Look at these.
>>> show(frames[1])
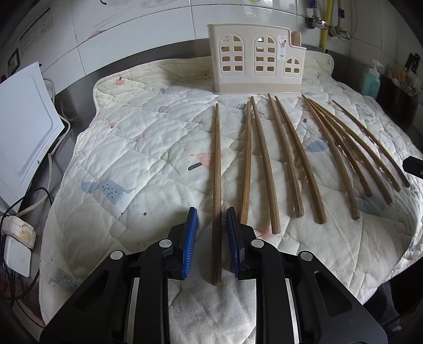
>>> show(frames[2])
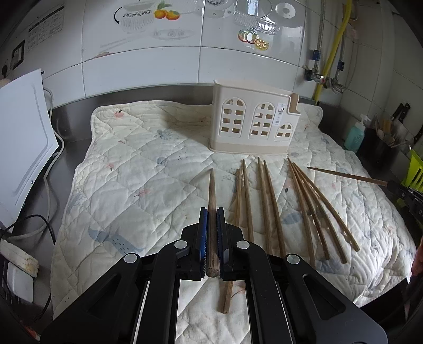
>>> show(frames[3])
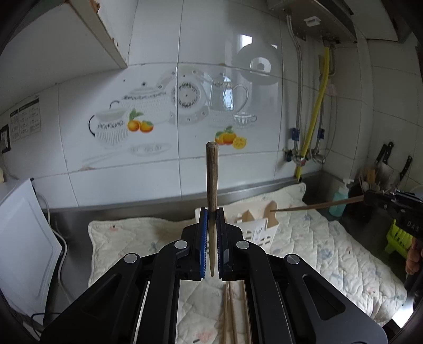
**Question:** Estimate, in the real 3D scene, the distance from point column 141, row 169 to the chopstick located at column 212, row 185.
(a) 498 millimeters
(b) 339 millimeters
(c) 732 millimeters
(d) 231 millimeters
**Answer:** (b) 339 millimeters

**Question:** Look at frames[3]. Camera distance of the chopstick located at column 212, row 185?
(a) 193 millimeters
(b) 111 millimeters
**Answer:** (b) 111 millimeters

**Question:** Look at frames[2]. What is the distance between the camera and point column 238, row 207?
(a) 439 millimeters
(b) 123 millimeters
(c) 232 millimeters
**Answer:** (c) 232 millimeters

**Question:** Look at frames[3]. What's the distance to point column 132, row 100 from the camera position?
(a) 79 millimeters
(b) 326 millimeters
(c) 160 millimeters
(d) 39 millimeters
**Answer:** (b) 326 millimeters

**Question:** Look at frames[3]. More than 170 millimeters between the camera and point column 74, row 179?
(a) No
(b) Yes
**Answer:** (b) Yes

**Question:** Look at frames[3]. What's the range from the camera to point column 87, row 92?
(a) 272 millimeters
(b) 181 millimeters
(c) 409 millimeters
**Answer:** (a) 272 millimeters

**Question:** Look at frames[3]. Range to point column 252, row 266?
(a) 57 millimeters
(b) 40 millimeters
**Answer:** (a) 57 millimeters

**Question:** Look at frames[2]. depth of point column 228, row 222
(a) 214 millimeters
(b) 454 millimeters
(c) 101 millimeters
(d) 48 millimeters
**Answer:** (a) 214 millimeters

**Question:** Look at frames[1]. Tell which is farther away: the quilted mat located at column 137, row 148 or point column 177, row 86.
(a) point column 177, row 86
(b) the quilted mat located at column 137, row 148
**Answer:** (a) point column 177, row 86

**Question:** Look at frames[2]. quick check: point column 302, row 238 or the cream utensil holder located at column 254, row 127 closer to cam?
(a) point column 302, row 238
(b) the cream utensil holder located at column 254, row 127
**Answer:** (a) point column 302, row 238

